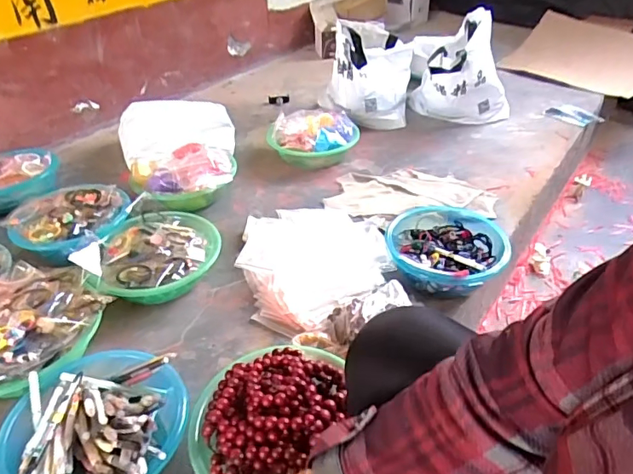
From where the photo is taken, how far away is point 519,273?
1222mm

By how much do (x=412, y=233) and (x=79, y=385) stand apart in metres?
0.621

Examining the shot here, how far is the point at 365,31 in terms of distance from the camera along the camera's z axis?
59.15 inches

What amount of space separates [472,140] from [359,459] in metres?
1.203

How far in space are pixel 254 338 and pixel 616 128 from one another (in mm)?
1695

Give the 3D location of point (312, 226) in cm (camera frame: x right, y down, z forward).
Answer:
(-0.8, -2.2, 105.4)

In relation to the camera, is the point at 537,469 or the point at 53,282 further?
the point at 53,282

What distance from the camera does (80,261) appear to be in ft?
2.852

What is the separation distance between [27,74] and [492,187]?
1.228 metres

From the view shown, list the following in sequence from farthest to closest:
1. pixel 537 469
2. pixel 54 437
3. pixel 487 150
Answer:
pixel 487 150 → pixel 54 437 → pixel 537 469

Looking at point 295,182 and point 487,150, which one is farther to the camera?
point 487,150

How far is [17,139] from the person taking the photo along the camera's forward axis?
1.378 m

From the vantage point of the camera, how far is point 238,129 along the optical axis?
4.937 ft

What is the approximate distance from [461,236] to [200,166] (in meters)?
0.591

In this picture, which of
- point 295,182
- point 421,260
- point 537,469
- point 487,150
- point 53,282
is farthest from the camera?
point 487,150

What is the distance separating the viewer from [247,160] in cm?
131.9

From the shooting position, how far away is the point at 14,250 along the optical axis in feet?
3.147

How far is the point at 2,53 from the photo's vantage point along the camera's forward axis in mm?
1245

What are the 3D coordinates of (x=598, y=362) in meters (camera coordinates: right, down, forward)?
(0.149, 0.067, 0.259)

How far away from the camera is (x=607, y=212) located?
143.8cm

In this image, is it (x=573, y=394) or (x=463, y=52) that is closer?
(x=573, y=394)

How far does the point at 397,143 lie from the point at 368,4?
3.316ft

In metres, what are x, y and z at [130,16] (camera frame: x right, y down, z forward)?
(-0.563, -0.670, 1.513)
